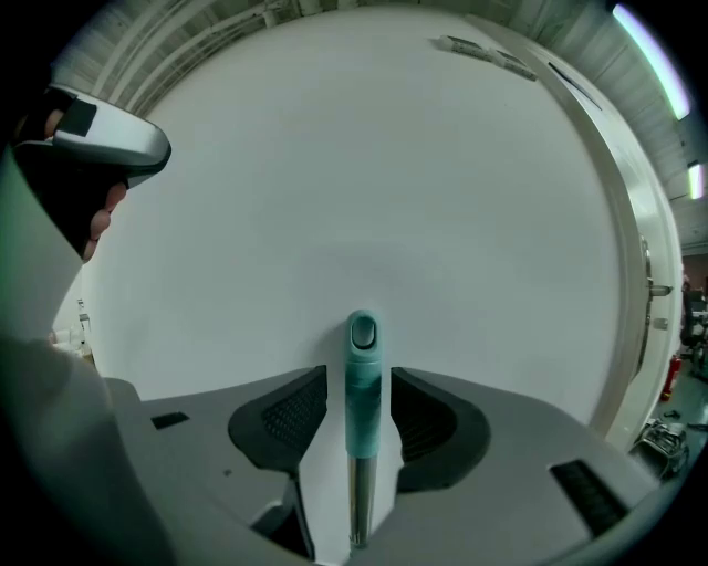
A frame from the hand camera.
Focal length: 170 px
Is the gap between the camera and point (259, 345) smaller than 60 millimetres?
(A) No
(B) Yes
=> (A) No
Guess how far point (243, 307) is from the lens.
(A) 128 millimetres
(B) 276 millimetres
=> (A) 128 millimetres
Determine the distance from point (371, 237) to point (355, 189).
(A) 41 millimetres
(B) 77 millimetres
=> (A) 41 millimetres
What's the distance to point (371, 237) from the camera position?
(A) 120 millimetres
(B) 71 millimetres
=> (A) 120 millimetres
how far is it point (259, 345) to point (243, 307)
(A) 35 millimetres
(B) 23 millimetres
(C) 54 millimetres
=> (A) 35 millimetres
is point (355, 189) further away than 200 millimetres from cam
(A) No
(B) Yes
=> (A) No
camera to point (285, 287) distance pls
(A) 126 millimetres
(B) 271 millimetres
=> (A) 126 millimetres
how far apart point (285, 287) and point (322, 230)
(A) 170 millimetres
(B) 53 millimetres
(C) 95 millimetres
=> (B) 53 millimetres
